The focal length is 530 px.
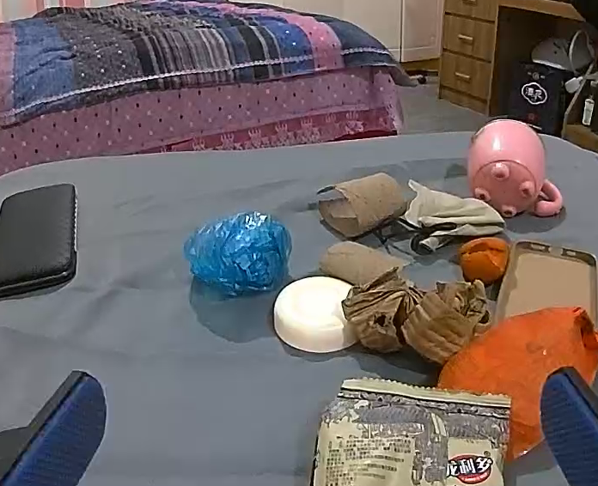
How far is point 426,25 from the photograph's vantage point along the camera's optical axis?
10.184ft

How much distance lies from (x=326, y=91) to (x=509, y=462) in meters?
1.25

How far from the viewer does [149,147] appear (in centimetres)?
122.1

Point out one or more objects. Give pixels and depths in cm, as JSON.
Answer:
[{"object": "table", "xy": [165, 455], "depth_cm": 25.6}, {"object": "crumpled orange plastic bag", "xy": [509, 361], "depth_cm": 26.3}]

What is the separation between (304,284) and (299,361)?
0.196 ft

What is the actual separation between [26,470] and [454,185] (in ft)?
1.62

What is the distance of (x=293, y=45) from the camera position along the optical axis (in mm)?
1313

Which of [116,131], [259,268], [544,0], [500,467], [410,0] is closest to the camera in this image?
[500,467]

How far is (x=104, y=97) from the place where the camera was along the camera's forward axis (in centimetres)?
112.0

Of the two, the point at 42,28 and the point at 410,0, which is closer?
the point at 42,28

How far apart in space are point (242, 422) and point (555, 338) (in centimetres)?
17.8

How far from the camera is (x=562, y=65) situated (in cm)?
216.8

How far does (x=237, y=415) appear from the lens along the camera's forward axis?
0.28 m

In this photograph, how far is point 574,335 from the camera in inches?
10.71

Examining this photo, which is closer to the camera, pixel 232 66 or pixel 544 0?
pixel 232 66

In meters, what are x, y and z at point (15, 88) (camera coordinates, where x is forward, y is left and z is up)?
(1.052, 0.649, 0.348)

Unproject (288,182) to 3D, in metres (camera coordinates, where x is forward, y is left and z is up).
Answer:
(0.505, 0.010, 0.058)

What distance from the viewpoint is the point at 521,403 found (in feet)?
0.82
